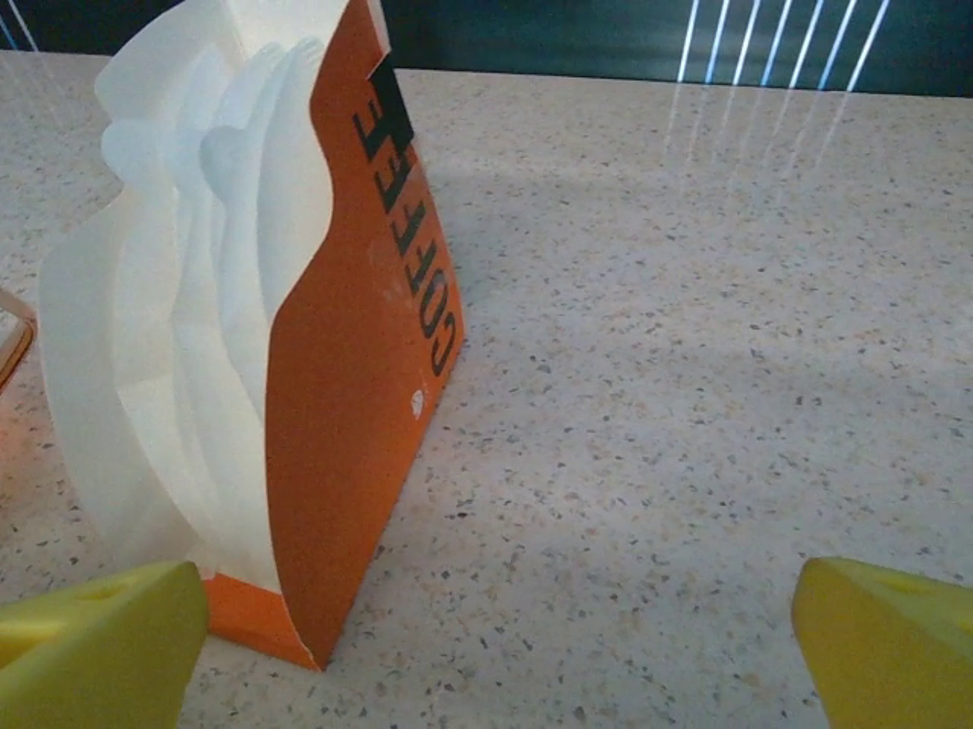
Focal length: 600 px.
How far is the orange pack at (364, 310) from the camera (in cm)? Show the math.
Real size ≈ 15.6 cm
Opposite edges: (294, 663), (405, 107)
Size in the image = √((405 - 294)² + (663 - 107)²) = 567 px
Distance = focal length × real size / size in the image = 600 × 15.6 / 567 = 16.5 cm
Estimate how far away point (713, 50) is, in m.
0.39
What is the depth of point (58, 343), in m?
0.14
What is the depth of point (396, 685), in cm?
15.7
